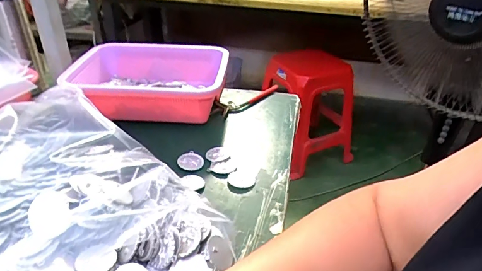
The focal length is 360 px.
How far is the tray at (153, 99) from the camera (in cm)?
65.2
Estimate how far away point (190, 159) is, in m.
0.526
